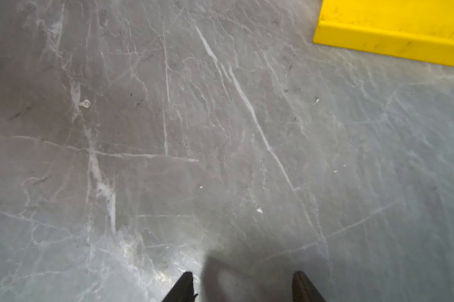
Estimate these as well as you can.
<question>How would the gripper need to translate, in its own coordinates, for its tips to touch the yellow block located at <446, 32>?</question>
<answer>Right by 10.5 centimeters / up by 10.3 centimeters / forward by 5.9 centimeters</answer>
